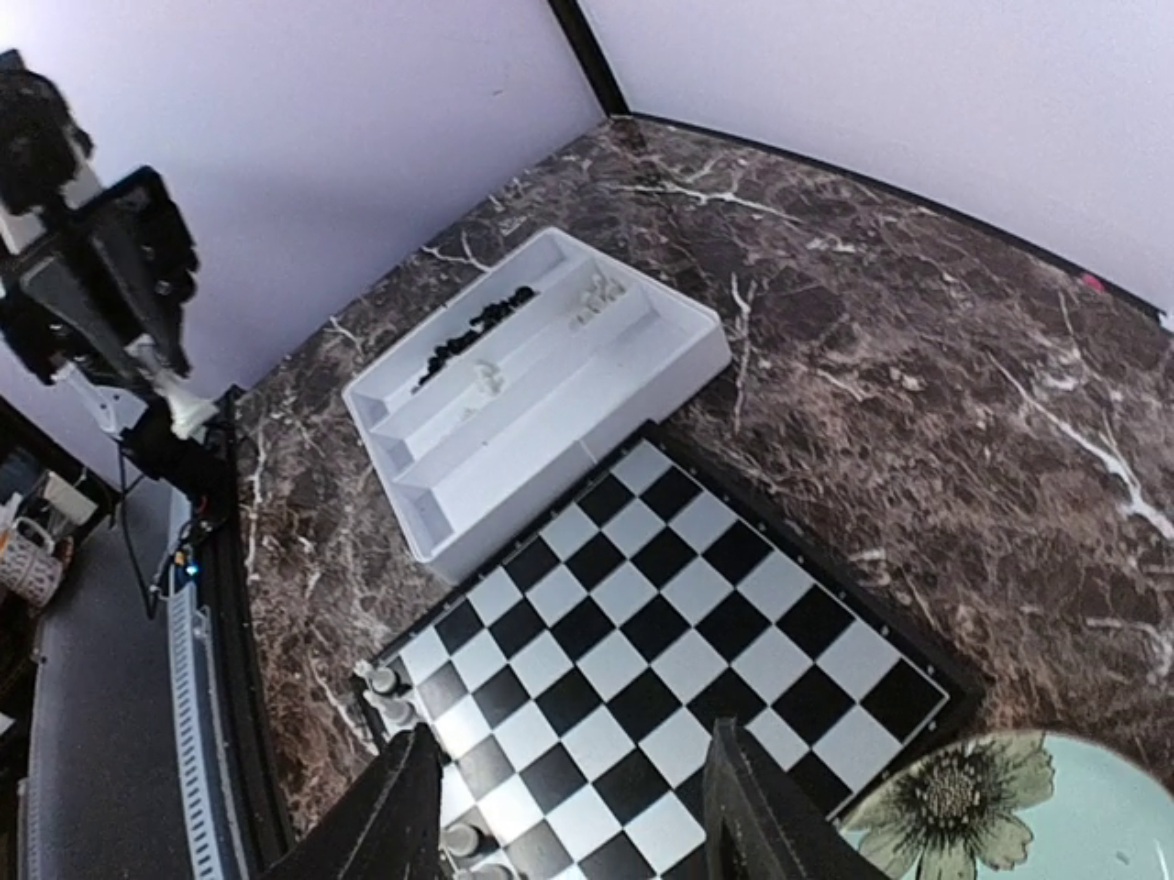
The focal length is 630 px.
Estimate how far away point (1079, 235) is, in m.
0.358
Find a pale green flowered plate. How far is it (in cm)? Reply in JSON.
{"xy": [1030, 805], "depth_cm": 19.9}
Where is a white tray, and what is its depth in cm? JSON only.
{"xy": [470, 459], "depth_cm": 51.0}
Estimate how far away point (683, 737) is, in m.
0.293
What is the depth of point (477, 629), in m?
0.389
